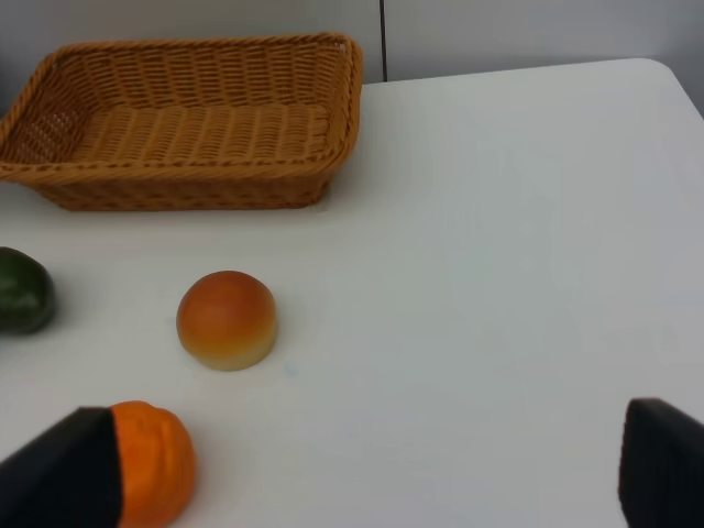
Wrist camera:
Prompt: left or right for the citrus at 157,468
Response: Left, judging by the image.

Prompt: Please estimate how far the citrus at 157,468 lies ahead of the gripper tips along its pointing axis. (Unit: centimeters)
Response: 18 cm from the fingertips.

